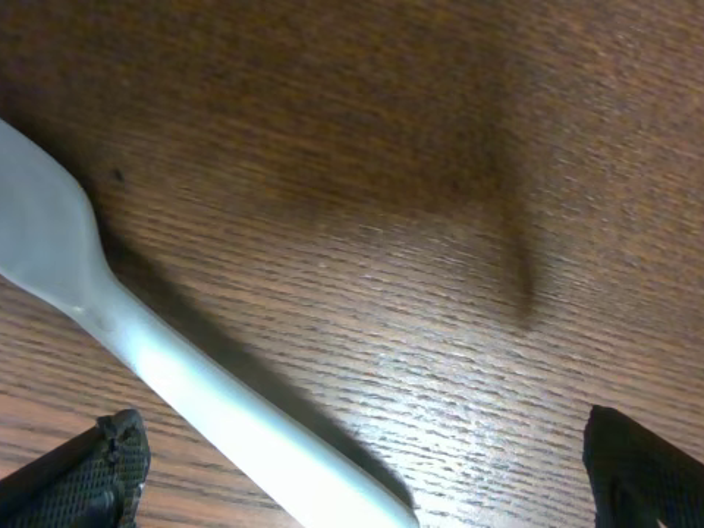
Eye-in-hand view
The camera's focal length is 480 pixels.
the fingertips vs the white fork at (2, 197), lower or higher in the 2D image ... lower
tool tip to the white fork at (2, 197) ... 84 millimetres
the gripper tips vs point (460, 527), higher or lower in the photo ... higher
